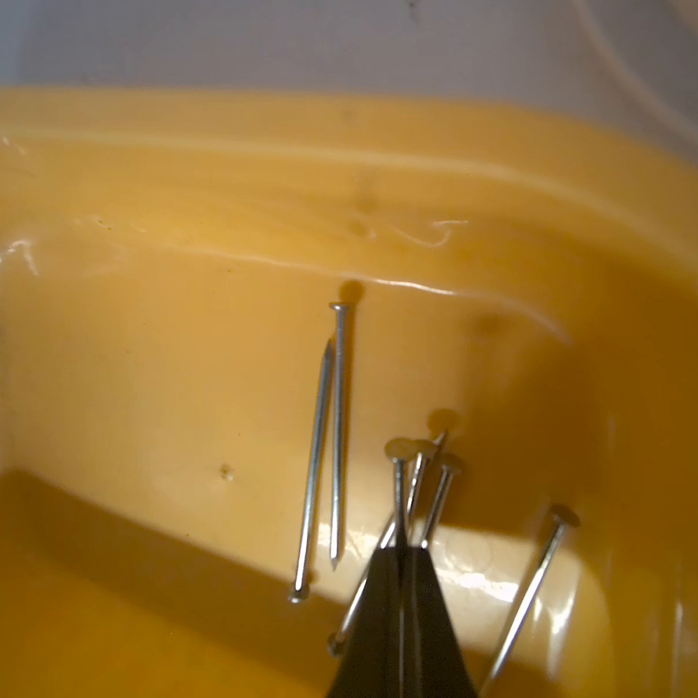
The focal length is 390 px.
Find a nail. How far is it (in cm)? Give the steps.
Location: (299, 592)
Opposite edges: (298, 602), (332, 346)
Size in the image = sqrt((332 - 298)**2 + (602 - 346)**2) = 258 px
True size ~ 7.8 cm
Distance = focal length * true size / size in the image = 390 * 7.8 / 258 = 11.8 cm
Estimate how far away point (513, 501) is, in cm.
9.9
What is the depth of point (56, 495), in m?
0.15
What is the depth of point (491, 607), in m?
0.10
